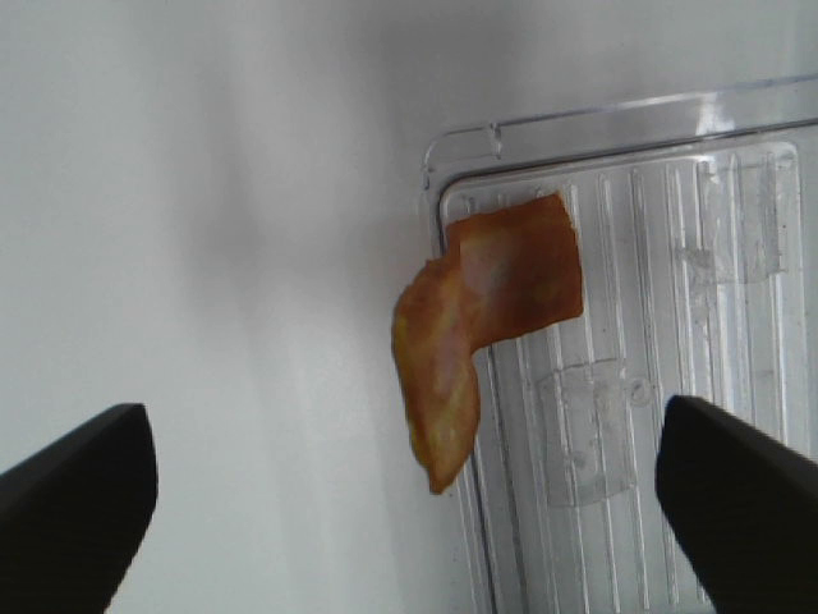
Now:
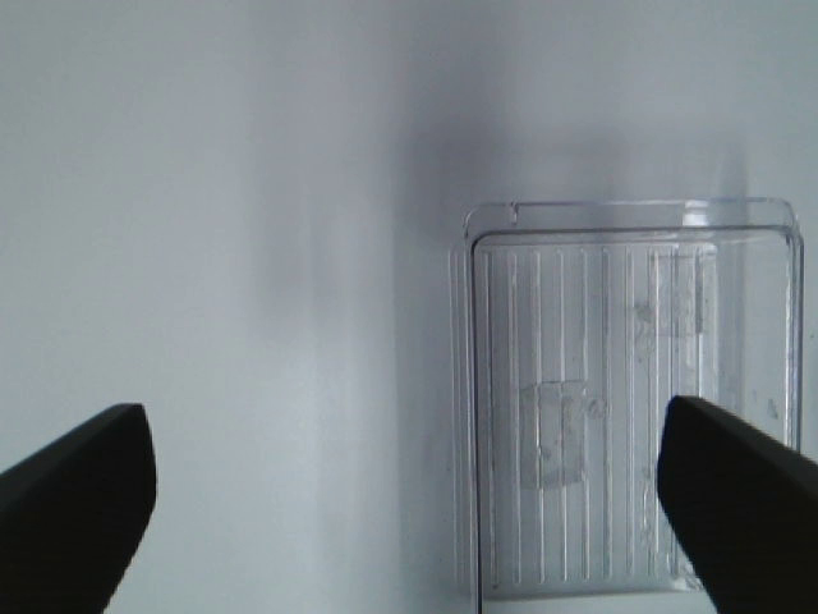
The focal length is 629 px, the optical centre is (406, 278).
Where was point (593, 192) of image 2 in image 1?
[611, 91]
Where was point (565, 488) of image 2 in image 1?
[608, 500]
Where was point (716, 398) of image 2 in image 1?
[803, 358]
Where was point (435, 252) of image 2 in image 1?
[393, 208]
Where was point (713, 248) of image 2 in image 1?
[790, 150]
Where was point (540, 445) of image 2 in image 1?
[569, 450]
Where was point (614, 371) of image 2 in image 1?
[661, 340]
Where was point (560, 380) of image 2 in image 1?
[588, 361]
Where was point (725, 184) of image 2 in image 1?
[800, 55]
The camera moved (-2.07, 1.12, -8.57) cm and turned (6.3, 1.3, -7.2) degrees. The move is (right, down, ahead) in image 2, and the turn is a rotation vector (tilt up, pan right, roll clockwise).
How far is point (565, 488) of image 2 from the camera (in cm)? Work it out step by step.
In image 1: (608, 500)
Lens distortion: small
Without the rotation = (608, 500) rotated by (-6.3, -1.3, 7.2) degrees = (567, 604)
Shift in y = 604 - 488 = 116 px
Pixels from centre = 604 - 278 = 326 px
Depth = (focal length · move down - pixels from centre · move ahead) / shift = (629 · 1.12 - 326 · (-8.57)) / 116 = (704.48 - (-2793.82)) / 116 = 3498.3 / 116 = 30.2 cm
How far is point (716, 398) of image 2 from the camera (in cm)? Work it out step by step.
In image 1: (803, 358)
Lens distortion: small
Without the rotation = (803, 358) rotated by (-6.3, -1.3, 7.2) degrees = (775, 477)
Shift in y = 477 - 398 = 79 px
Pixels from centre = 477 - 278 = 199 px
Depth = (focal length · move down - pixels from centre · move ahead) / shift = (629 · 1.12 - 199 · (-8.57)) / 79 = (704.48 - (-1705.43)) / 79 = 2409.91 / 79 = 30.5 cm
